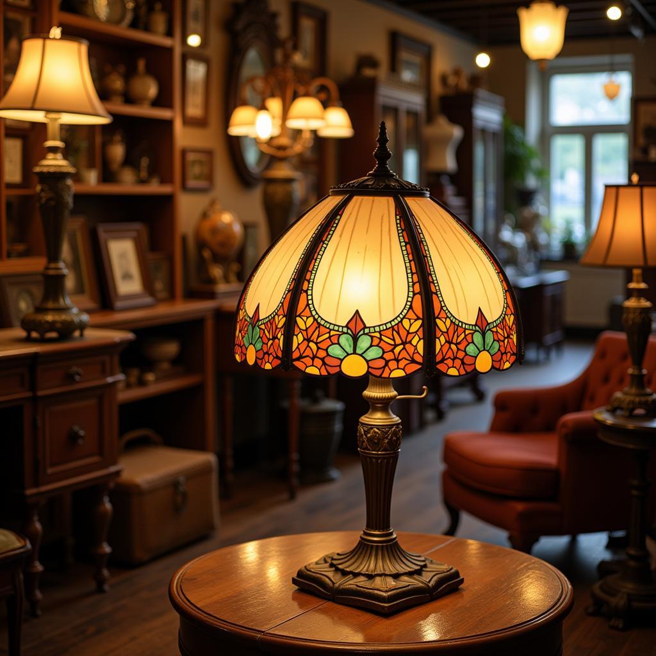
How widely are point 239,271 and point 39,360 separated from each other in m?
2.00

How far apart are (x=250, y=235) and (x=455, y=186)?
3.04 meters

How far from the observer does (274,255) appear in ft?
5.32

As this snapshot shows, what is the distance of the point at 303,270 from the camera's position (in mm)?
1508

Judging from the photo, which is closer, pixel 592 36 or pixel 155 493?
pixel 155 493

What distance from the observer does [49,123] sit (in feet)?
10.4

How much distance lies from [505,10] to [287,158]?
11.7ft

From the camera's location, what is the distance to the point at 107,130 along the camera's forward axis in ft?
14.2

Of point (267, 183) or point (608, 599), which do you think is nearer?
point (608, 599)

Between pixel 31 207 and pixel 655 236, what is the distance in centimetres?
230

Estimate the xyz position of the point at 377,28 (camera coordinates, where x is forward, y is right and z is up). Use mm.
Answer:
(6762, 351, 2120)

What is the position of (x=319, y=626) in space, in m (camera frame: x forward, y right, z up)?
(1.57, -0.01, -0.49)

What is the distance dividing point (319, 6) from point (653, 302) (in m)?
3.40

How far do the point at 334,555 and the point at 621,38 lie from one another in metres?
8.58

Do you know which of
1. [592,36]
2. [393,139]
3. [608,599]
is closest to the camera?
[608,599]

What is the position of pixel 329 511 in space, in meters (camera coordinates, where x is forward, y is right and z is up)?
(4.37, 0.01, -0.84)

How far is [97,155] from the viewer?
4023 millimetres

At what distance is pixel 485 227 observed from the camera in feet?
25.6

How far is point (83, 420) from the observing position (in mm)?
3299

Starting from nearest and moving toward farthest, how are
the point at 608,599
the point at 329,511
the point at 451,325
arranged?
the point at 451,325
the point at 608,599
the point at 329,511

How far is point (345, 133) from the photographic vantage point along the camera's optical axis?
482cm

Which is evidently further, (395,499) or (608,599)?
(395,499)

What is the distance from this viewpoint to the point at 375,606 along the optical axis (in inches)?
63.3
